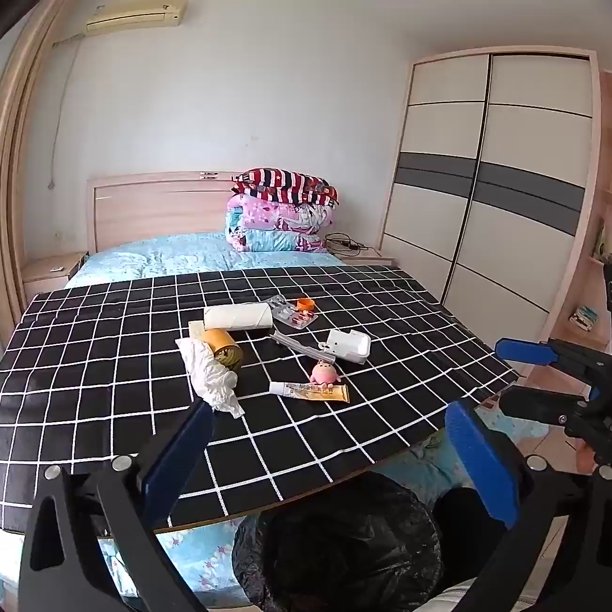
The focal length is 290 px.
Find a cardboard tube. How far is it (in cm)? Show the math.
Location: (239, 317)
Endpoints: (203, 319), (272, 314)
Apparent size = √((272 − 203)² + (319 − 314)²) = 69 px
Actual size ≈ 9.8 cm
Depth = focal length × actual size / apparent size = 290 × 9.8 / 69 = 41.2 cm
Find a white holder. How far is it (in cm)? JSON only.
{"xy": [347, 346], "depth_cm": 39.8}
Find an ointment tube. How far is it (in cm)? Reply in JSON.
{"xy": [310, 392], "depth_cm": 32.3}
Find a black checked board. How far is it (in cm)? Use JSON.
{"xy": [88, 377], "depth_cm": 25.4}
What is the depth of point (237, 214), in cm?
171.1
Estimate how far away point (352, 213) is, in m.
2.296
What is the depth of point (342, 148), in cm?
197.8
